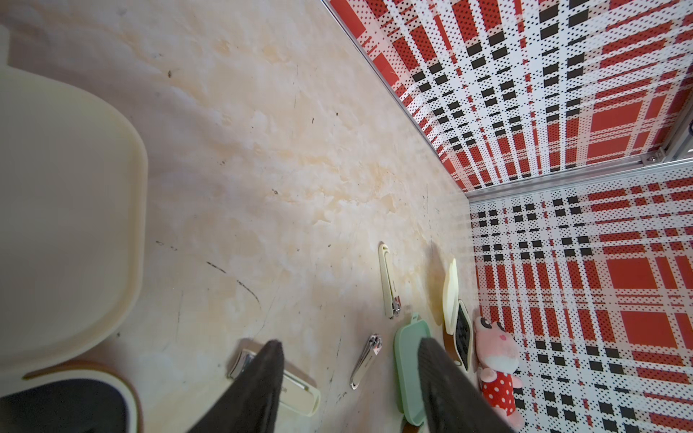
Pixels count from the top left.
- point (475, 281) observed depth (centimetres): 70
- spatial distance point (79, 236) to point (72, 393) (centimetres): 6
- point (464, 144) distance from lens (centimetres): 65
